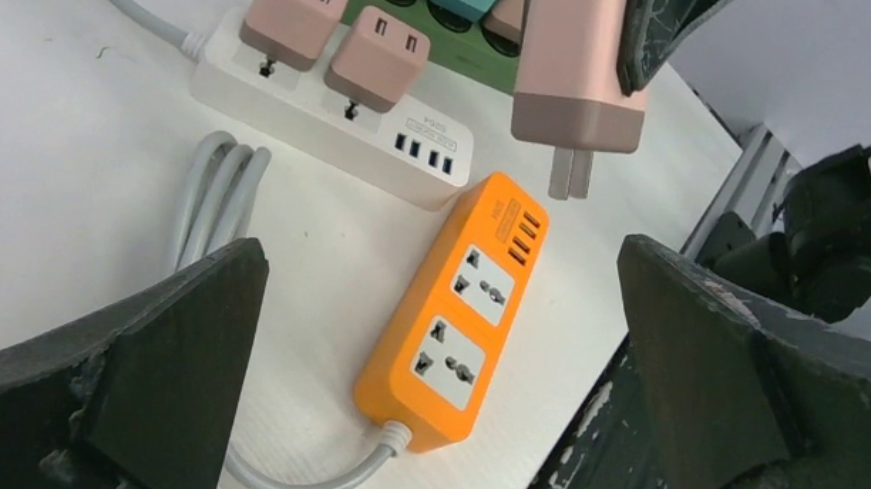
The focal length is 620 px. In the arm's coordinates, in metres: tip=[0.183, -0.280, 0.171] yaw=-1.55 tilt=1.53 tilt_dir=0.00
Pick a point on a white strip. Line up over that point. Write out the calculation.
White strip: pixel (320, 114)
Where the gripper would land: (247, 412)
Offset right in the picture ≈ 0.001 m
Offset up in the picture ≈ 0.143 m
Picture right, in the arm's axes = (cos(yaw), sin(yaw)) = (cos(-1.55), sin(-1.55)) = (0.021, -1.000)
Picture up, in the arm's axes = (-sin(yaw), cos(yaw)) = (1.000, 0.021)
Move = offset right * picture right + offset up * picture up = 0.001 * (0.021, -1.000) + 0.143 * (1.000, 0.021) = (0.143, 0.002) m
Goal = tip + move = (0.183, -0.280) + (0.143, 0.002) = (0.326, -0.278) m
Distance to move = sqrt(0.143^2 + 0.002^2) = 0.143 m
Lined up before moving (within 0.02 m)? 0.143 >= 0.02, so no
